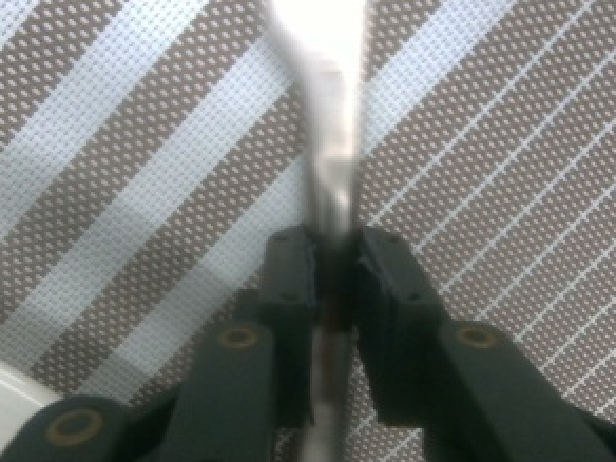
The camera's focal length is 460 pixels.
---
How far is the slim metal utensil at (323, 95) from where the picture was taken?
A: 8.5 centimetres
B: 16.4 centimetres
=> A
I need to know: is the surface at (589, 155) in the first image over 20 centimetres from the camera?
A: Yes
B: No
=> B
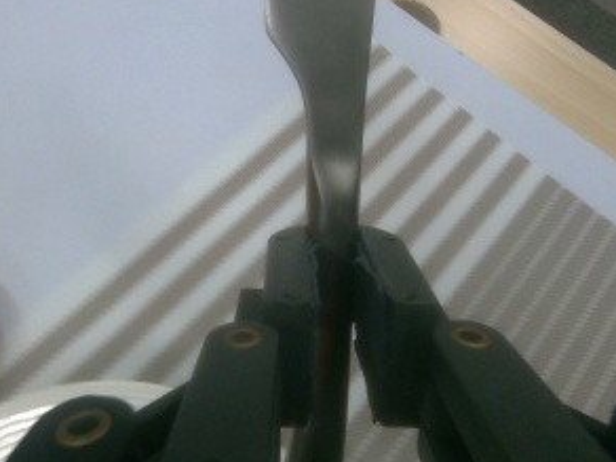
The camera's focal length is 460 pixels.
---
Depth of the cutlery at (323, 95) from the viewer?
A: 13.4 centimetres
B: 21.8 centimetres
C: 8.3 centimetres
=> C
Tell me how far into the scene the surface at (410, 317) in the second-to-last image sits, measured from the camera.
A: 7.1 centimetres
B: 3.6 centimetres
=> A
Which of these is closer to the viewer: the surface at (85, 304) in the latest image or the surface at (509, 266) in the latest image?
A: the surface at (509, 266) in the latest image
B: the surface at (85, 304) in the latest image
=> B
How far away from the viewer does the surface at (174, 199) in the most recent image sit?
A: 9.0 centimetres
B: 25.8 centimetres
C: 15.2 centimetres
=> B
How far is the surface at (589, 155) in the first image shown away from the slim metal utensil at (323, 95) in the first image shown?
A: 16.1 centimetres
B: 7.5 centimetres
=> B
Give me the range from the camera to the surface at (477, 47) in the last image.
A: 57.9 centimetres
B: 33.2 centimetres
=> B
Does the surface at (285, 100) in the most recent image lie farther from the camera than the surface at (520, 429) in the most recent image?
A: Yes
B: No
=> A
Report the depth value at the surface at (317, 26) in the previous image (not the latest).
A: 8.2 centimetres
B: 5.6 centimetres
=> A
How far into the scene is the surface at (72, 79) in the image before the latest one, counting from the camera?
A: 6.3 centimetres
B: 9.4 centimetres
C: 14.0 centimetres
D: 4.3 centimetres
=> B
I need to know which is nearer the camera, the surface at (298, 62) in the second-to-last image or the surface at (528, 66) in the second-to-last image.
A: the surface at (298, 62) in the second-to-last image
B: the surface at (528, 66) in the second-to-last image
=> A
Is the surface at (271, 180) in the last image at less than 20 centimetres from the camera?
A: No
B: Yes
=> A
